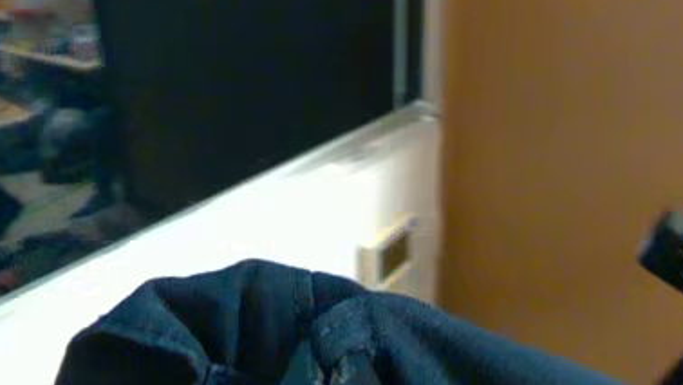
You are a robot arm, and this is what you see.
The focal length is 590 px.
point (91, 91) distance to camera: 0.488m
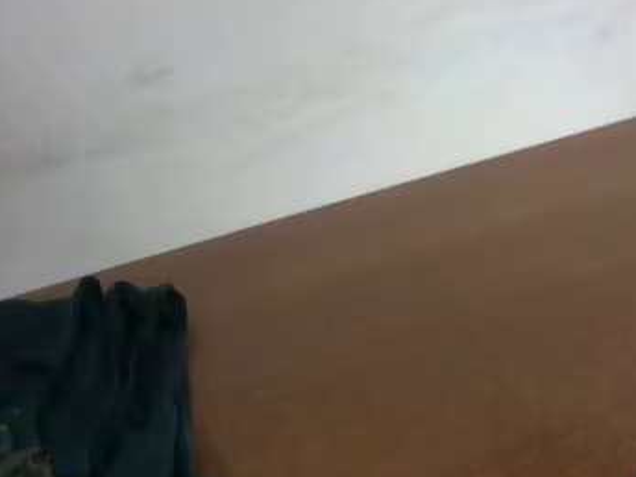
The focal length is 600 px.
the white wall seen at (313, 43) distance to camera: 0.574m
